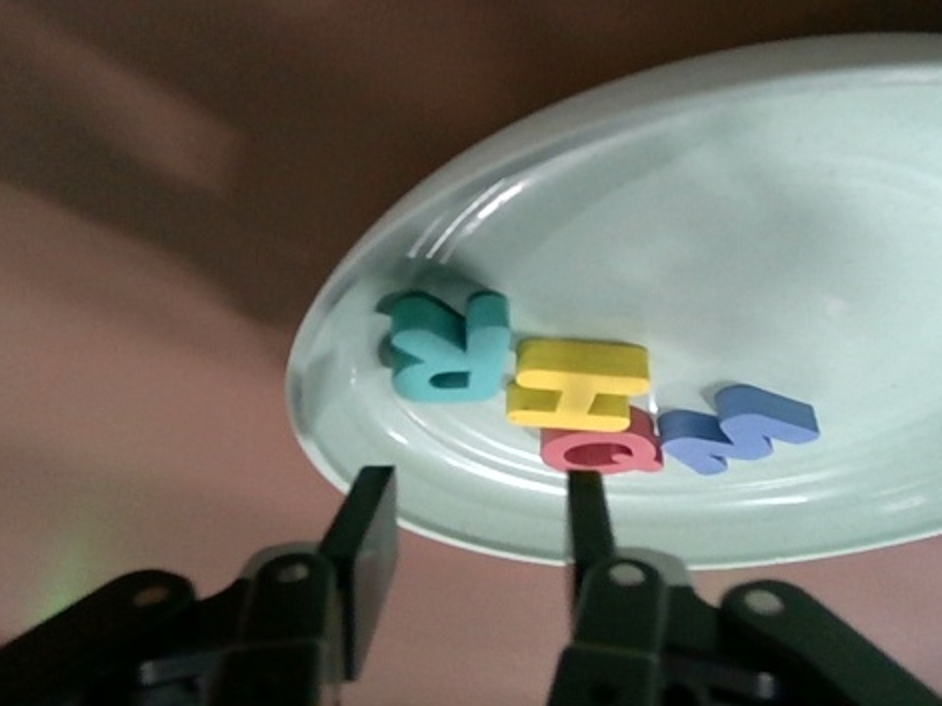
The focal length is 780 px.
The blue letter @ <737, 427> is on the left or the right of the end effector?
right
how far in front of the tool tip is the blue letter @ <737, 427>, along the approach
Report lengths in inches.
about 1.6 in
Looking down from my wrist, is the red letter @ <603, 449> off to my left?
no
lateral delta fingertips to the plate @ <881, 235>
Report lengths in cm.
right 8.2 cm
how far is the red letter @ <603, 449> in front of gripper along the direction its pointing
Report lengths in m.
about 0.051 m
